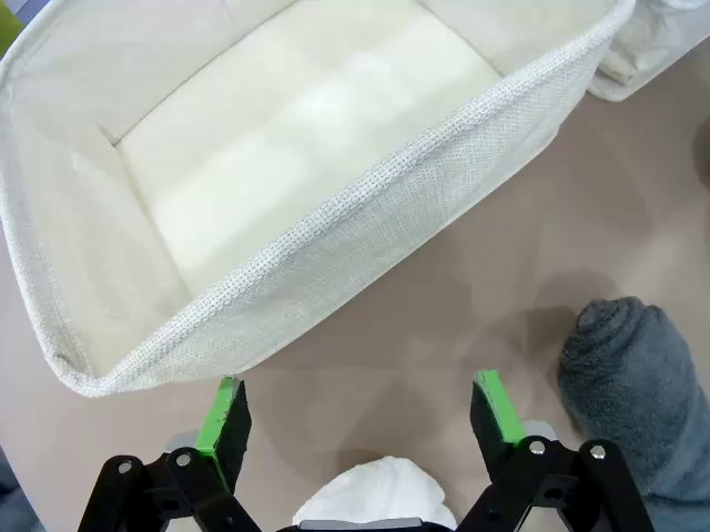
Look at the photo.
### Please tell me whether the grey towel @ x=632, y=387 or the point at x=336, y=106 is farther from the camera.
point at x=336, y=106

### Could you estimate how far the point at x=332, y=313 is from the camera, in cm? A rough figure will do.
24

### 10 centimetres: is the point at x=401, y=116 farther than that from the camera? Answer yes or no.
Yes.

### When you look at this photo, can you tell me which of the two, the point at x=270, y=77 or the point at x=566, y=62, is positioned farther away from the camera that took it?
point at x=270, y=77

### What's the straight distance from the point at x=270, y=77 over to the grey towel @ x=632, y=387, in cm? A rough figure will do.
30

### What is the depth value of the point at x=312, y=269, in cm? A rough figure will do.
14

